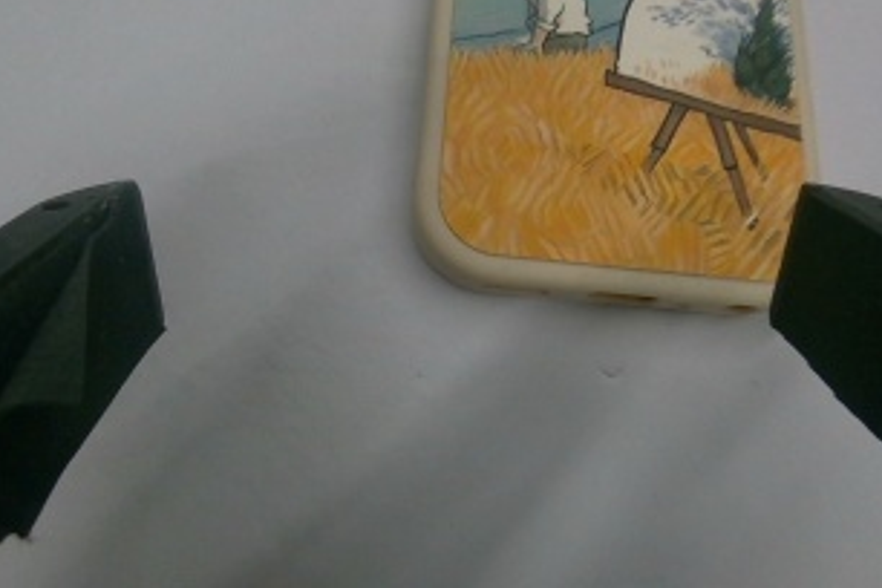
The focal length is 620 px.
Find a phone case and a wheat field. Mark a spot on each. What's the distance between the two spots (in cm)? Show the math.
Phone case: pixel (618, 139), depth ≈ 11.9 cm
Wheat field: pixel (554, 197), depth ≈ 11.5 cm
Gap across the image ≈ 1.7 cm
Depth gap = 11.9 − 11.5 = 0.4 cm
Total distance = √(gap across the image² + depth gap²) = √(1.7² + 0.4²) = 1.7 cm
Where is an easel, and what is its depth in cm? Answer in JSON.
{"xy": [727, 119], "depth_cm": 12.3}
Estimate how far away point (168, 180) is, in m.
0.12
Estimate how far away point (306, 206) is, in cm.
12.2
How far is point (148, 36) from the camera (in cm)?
12.9
